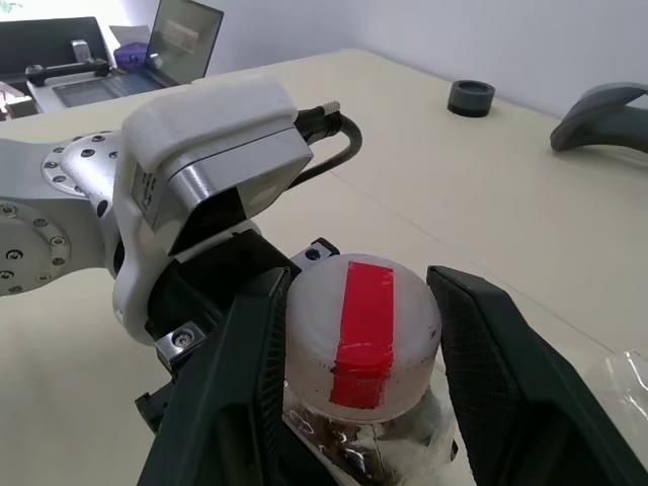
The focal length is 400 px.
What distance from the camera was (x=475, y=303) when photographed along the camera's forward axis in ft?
0.254

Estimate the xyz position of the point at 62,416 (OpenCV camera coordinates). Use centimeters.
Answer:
(-15.4, 10.9, 24.4)

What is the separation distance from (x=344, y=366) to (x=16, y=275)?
17.2 centimetres

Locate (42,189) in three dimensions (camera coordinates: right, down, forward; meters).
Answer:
(-0.114, -0.020, 0.168)

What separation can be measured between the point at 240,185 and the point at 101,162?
111 mm

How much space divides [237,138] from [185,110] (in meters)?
0.013

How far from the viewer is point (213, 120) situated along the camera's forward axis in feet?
0.317

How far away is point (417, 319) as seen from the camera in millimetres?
89

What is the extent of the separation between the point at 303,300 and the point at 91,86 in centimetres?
110.3

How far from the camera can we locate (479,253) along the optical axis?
1.163ft

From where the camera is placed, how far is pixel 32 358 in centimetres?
27.4

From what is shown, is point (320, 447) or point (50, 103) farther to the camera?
point (50, 103)

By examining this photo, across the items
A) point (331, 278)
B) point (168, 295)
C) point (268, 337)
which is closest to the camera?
point (268, 337)

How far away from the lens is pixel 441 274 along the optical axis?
0.094 meters

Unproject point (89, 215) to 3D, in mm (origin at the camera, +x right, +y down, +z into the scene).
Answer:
(-98, -10, 177)

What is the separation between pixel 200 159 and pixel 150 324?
0.083 meters

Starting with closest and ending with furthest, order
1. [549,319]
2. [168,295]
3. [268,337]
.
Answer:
1. [268,337]
2. [168,295]
3. [549,319]

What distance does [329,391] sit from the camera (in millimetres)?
87

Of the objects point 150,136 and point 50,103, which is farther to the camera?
point 50,103

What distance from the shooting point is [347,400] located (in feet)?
0.284

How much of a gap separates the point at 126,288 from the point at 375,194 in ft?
1.044

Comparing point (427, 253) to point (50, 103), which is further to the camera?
point (50, 103)

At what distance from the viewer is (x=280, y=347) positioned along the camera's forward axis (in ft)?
0.262
